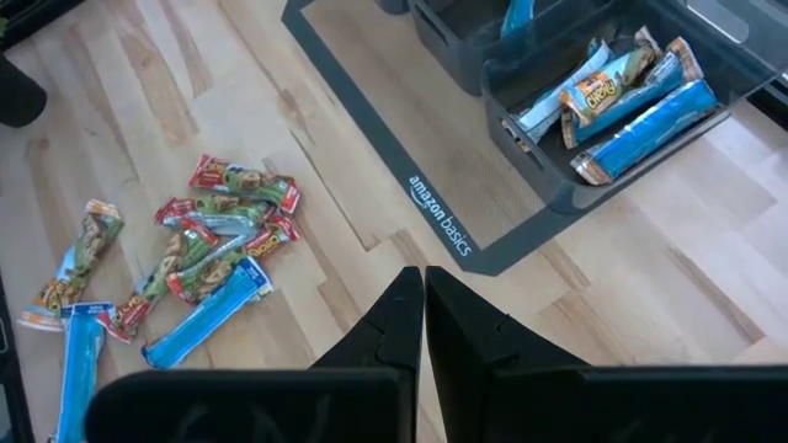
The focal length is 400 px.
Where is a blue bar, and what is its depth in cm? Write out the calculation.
Position in the image: (207, 313)
Opposite edges: (146, 361), (262, 270)
Apparent size = sqrt((262 - 146)^2 + (361 - 270)^2) = 147 px
Real size: about 13.0 cm
Distance = focal length * real size / apparent size = 400 * 13.0 / 147 = 35.4 cm
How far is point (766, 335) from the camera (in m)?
0.29
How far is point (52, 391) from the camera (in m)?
0.39
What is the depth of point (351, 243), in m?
0.38
